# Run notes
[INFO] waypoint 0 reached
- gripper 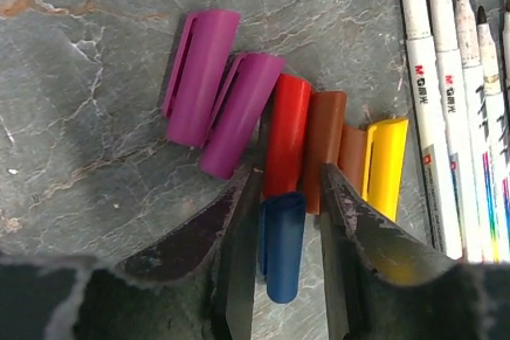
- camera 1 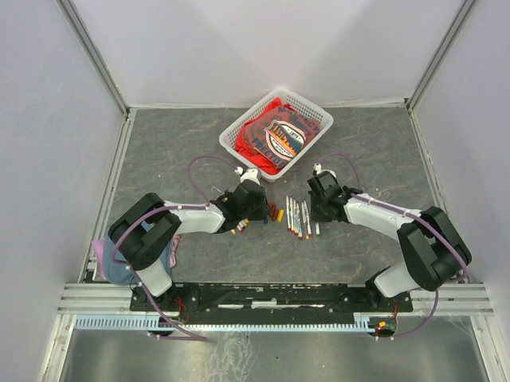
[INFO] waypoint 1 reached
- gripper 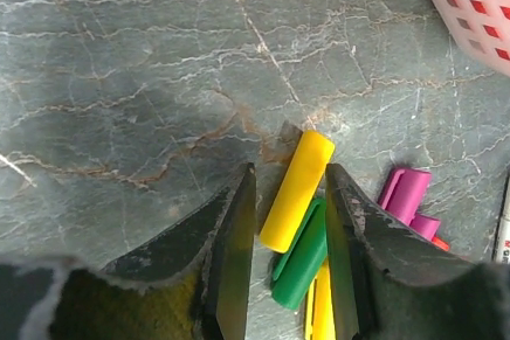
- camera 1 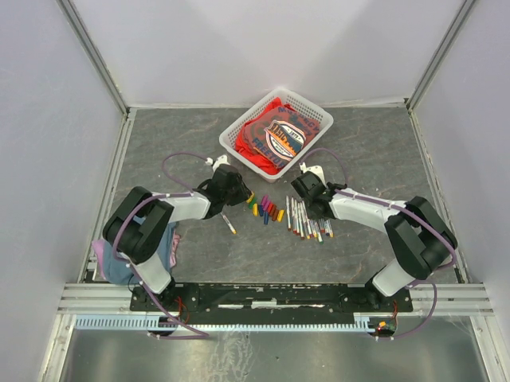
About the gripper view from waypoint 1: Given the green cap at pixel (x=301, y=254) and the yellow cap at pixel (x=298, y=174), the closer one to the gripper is the yellow cap.
